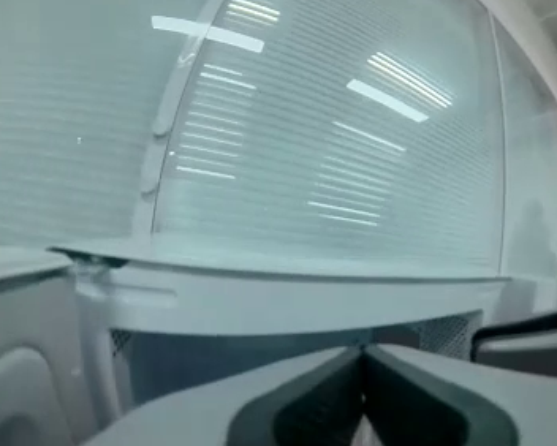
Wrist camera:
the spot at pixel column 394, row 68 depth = 57.9 cm
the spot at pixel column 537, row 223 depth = 80.8 cm
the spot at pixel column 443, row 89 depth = 63.4 cm
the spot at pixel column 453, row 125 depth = 63.5 cm
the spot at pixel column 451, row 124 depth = 63.4 cm
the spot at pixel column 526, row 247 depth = 76.9 cm
